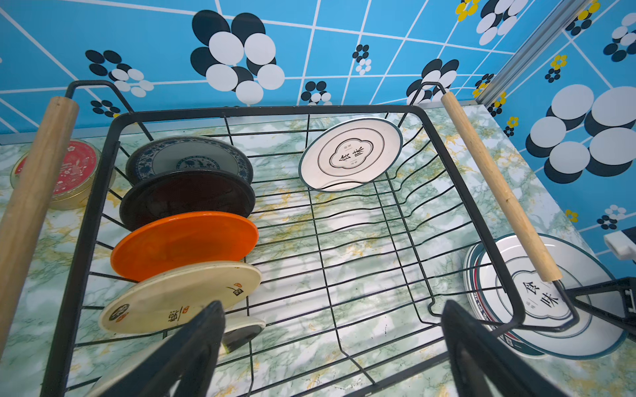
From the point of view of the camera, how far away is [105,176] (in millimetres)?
225

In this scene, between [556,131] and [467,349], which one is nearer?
[467,349]

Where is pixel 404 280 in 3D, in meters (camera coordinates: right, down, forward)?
(0.128, 0.159, 0.392)

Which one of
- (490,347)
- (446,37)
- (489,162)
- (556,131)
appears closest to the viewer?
(490,347)

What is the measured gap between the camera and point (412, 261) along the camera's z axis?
411 millimetres

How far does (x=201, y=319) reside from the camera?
85mm

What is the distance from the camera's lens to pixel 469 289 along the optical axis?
38.3cm

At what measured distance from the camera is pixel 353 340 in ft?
1.10

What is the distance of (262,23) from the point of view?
376mm

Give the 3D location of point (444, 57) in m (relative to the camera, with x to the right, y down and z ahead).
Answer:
(0.282, -0.298, 0.560)

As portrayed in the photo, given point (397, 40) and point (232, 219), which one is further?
point (397, 40)

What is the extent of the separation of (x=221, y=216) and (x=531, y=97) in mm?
828

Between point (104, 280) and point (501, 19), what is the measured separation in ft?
2.90

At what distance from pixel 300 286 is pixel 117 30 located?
45.1cm

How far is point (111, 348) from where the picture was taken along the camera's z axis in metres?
0.28

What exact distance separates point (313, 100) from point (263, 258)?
359mm

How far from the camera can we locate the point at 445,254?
431 mm
